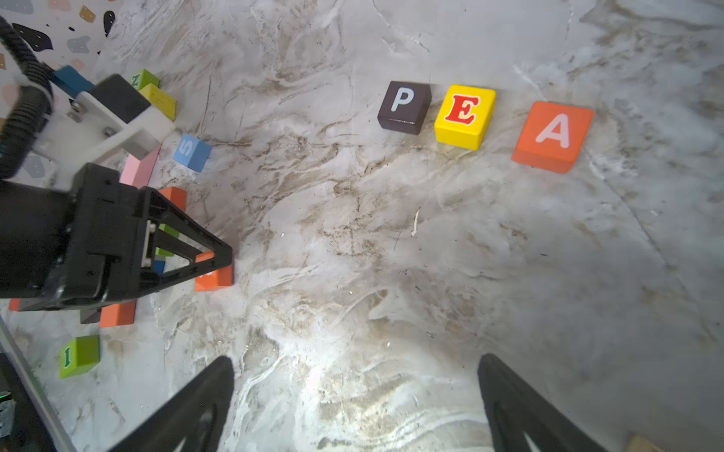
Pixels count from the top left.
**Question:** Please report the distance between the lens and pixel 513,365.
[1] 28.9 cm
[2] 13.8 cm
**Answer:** 2

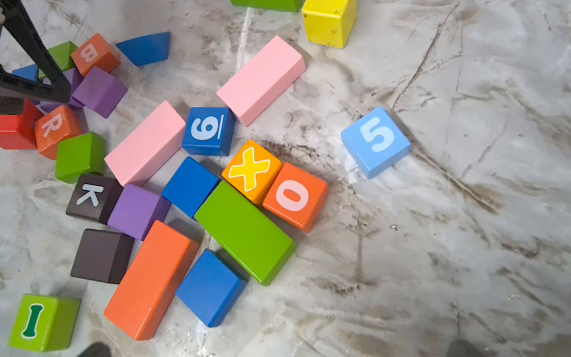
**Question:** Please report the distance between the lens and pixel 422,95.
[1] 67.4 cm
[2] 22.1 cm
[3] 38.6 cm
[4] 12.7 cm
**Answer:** 2

